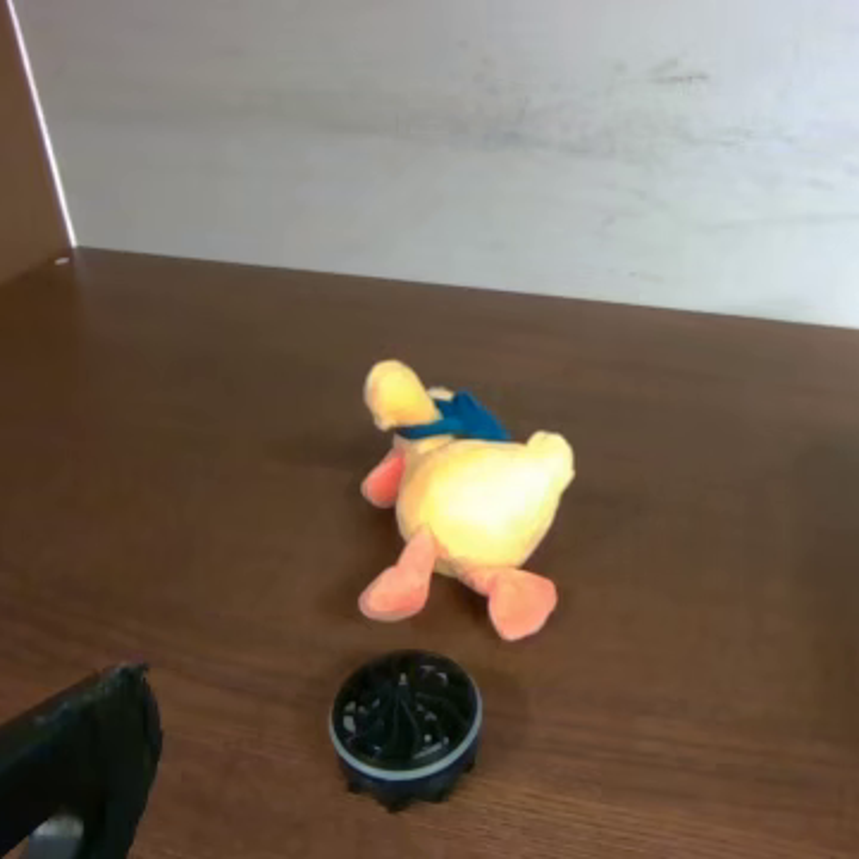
Is the yellow plush duck located up or down from the small black round toy, as seen in the picture? Up.
Is the small black round toy too wide to go between the gripper's fingers at their full opening of 2 cm? (yes/no) Yes.
